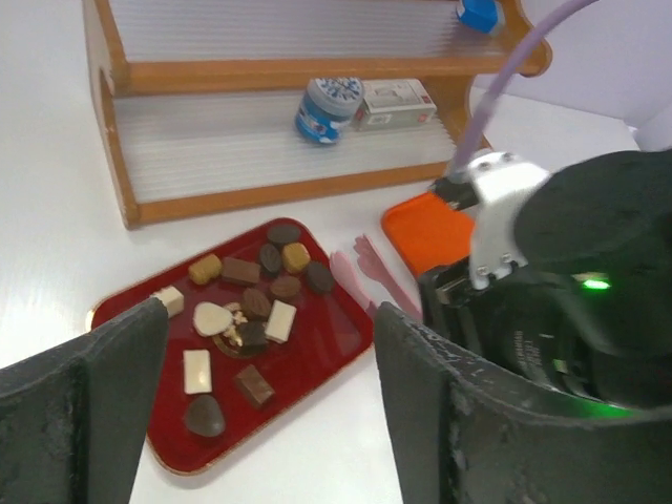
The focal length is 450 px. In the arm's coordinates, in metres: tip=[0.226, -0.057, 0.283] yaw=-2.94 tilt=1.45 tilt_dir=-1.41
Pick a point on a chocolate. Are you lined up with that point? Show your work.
Chocolate: at (256, 389)
Where the gripper would land if lowered vertically: (185, 440)
Gap right in the image ≈ 0.055 m
Gap up in the image ≈ 0.044 m
Image right, in the arm's axes = (cos(yaw), sin(yaw)) = (cos(-2.94), sin(-2.94)) = (-0.980, -0.200)
Image up, in the arm's axes = (-sin(yaw), cos(yaw)) = (0.200, -0.980)
Move = gap right × image right + gap up × image up = 0.055 × (-0.980, -0.200) + 0.044 × (0.200, -0.980) = (-0.045, -0.054) m
Goal = tip + move = (0.226, -0.057) + (-0.045, -0.054) = (0.181, -0.111) m
Distance to move = √((-0.045)² + (-0.054)²) = 0.070 m
Lined up (within 0.02 m)? 0.070 ≥ 0.02, so no
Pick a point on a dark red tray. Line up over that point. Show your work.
Dark red tray: at (330, 338)
Where the gripper would land if lowered vertically: (185, 440)
Gap right in the image ≈ 0.130 m
Gap up in the image ≈ 0.103 m
Image right, in the arm's axes = (cos(yaw), sin(yaw)) = (cos(-2.94), sin(-2.94)) = (-0.980, -0.200)
Image up, in the arm's axes = (-sin(yaw), cos(yaw)) = (0.200, -0.980)
Move = gap right × image right + gap up × image up = 0.130 × (-0.980, -0.200) + 0.103 × (0.200, -0.980) = (-0.107, -0.127) m
Goal = tip + move = (0.226, -0.057) + (-0.107, -0.127) = (0.119, -0.184) m
Distance to move = √((-0.107)² + (-0.127)²) = 0.166 m
Lined up already (within 0.02 m)? 0.166 ≥ 0.02, so no
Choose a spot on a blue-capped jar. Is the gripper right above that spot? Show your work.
Blue-capped jar: at (333, 95)
Where the gripper would land if lowered vertically: (185, 440)
Gap right in the image ≈ 0.109 m
Gap up in the image ≈ 0.354 m
Image right, in the arm's axes = (cos(yaw), sin(yaw)) = (cos(-2.94), sin(-2.94)) = (-0.980, -0.200)
Image up, in the arm's axes = (-sin(yaw), cos(yaw)) = (0.200, -0.980)
Move = gap right × image right + gap up × image up = 0.109 × (-0.980, -0.200) + 0.354 × (0.200, -0.980) = (-0.036, -0.369) m
Goal = tip + move = (0.226, -0.057) + (-0.036, -0.369) = (0.190, -0.426) m
Distance to move = √((-0.036)² + (-0.369)²) = 0.371 m
Lined up (within 0.02 m)? 0.371 ≥ 0.02, so no
